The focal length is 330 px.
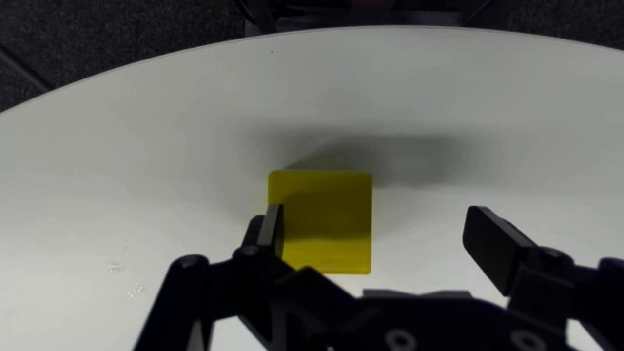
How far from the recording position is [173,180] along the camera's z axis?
21.1cm

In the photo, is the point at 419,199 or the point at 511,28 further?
the point at 511,28

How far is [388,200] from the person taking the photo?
0.680ft

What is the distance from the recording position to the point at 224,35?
0.920 meters

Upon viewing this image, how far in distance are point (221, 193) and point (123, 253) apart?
0.241 feet

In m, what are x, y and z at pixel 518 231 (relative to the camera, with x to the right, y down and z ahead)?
(0.084, 0.022, 0.132)

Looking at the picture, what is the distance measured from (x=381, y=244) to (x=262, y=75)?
12.9cm

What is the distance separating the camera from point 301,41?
0.206m

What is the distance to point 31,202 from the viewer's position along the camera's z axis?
213 millimetres

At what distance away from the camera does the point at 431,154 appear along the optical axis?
8.11 inches

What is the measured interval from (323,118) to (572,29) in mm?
1029

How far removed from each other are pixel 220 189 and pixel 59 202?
10.4cm

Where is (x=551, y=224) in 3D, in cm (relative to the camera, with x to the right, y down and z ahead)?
(15.0, 3.1, 20.5)

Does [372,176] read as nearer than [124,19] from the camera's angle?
Yes

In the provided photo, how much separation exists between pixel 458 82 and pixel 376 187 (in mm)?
82

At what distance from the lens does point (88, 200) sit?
212mm

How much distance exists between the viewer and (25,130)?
212 mm

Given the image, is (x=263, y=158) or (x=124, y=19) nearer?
(x=263, y=158)

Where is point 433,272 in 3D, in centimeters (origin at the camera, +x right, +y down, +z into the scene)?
(7.9, 6.1, 20.8)

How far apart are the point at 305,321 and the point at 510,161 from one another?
0.595 feet

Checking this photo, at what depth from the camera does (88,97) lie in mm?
210
